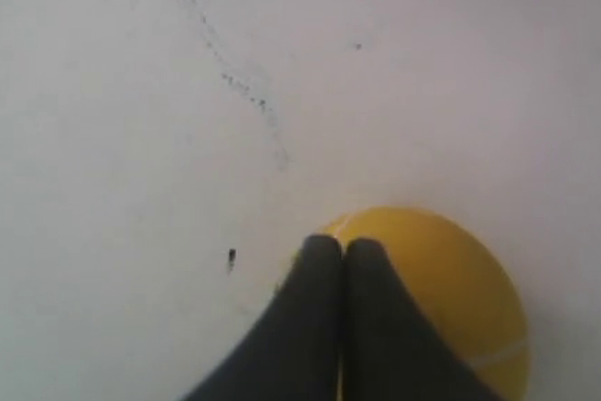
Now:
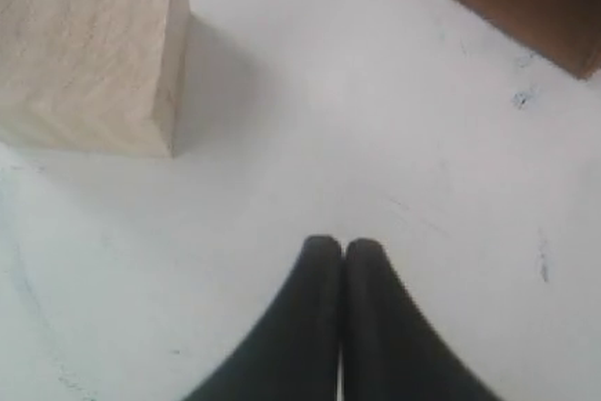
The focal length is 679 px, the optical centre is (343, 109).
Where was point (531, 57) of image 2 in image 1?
out of view
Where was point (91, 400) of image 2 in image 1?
[262, 101]
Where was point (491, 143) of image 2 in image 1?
out of view
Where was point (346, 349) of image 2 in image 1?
on the gripper
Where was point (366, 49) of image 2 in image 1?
out of view
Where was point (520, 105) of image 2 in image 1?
out of view
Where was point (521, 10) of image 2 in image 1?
out of view
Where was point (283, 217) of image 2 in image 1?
out of view
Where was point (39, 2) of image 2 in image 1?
out of view
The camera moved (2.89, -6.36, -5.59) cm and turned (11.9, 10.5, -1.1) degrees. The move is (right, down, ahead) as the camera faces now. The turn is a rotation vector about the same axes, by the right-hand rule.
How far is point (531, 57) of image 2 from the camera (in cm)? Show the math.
Same point in image 1: out of view, so can't triangulate
Estimated depth ≈ 29.4 cm
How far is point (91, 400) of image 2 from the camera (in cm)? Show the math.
Same point in image 1: (262, 101)
Lens distortion: small
Without the rotation = (262, 101) rotated by (-11.9, -10.5, 1.1) degrees = (127, 244)
Shift in y = 244 - 400 = -156 px
Pixels from centre = 244 - 109 = 135 px
Depth = (focal length * move down - pixels from centre * move ahead) / shift = (679 * (-6.36) - 135 * (-5.59)) / (-156) = (-4318.44 - (-754.65)) / (-156) = -3563.79 / (-156) = 22.8 cm
